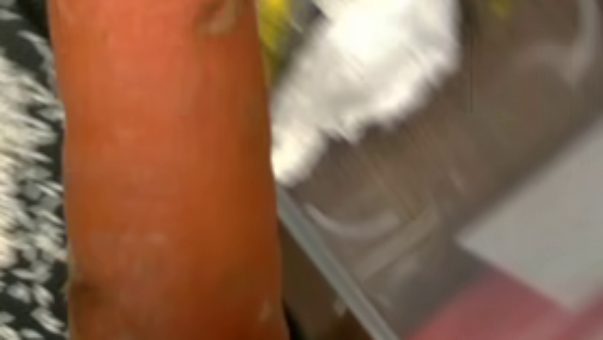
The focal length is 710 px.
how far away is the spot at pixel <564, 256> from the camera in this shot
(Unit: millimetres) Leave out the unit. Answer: 238
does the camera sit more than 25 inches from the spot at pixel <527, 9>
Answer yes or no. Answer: no
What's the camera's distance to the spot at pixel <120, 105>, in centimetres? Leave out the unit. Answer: 7.2
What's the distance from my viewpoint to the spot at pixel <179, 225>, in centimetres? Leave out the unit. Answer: 7.3
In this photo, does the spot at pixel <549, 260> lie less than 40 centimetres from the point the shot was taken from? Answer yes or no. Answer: yes
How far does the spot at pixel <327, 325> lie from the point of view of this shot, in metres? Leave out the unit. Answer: 0.289
